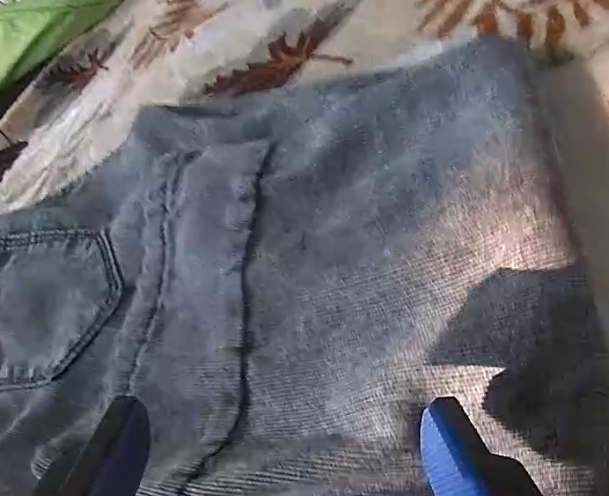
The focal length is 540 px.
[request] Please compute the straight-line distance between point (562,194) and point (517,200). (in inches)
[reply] Roughly 0.6 inches.
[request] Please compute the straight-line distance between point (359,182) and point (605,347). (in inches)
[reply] Roughly 4.3 inches.
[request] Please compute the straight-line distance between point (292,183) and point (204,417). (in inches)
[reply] Roughly 3.7 inches.
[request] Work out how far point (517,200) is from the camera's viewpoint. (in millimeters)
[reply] Roughly 147 millimeters.
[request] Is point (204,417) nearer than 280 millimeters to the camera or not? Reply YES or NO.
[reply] YES.
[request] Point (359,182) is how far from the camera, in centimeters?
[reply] Roughly 19.9 centimeters.
